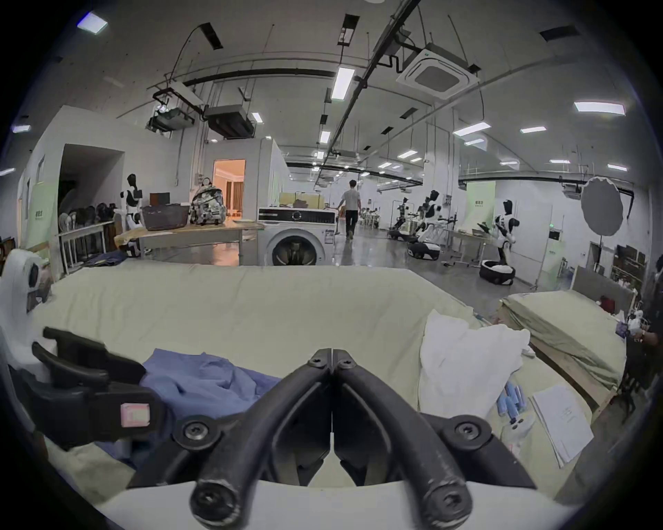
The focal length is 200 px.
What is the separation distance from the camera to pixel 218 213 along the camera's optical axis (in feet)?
3.821

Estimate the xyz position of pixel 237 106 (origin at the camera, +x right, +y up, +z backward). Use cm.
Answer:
(-240.9, 407.2, -357.7)

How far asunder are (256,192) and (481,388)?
6.637m

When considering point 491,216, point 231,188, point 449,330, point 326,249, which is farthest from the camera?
point 231,188

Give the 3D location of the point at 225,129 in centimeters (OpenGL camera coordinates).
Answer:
(-302.1, 386.3, -420.1)

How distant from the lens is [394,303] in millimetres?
649

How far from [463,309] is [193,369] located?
825 millimetres

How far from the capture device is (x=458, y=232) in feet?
12.772

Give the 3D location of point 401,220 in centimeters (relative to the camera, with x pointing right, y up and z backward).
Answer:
(245.3, 155.1, -646.1)

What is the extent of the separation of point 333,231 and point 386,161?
24.508 feet

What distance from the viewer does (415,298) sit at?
0.689 meters

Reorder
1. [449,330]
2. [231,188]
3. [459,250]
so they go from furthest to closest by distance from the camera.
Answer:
1. [231,188]
2. [459,250]
3. [449,330]

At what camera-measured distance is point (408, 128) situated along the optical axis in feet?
18.621

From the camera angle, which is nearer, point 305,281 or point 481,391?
point 481,391

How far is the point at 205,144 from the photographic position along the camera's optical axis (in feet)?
15.680

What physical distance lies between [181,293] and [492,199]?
5.331 m

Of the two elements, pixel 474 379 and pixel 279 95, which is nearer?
pixel 474 379

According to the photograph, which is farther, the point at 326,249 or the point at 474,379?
the point at 326,249

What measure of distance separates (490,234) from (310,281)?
153.43 inches

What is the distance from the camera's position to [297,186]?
7.405m

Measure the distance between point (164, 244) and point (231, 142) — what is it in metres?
6.139

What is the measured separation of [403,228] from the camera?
654.1cm

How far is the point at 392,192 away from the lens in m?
6.899
